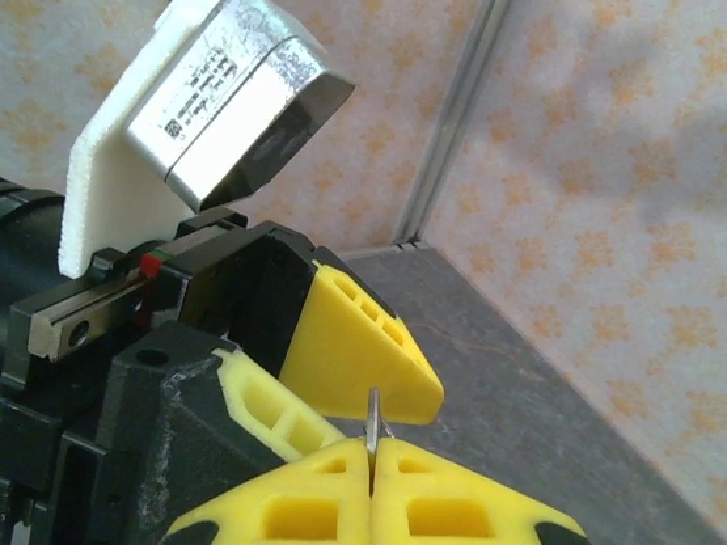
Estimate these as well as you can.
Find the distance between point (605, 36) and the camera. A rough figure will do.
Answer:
59 cm
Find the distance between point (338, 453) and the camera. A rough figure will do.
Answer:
8 cm
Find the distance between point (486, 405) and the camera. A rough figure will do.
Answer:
60 cm
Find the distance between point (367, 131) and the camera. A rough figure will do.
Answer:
73 cm
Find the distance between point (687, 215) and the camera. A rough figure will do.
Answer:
54 cm
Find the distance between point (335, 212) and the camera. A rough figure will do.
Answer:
80 cm
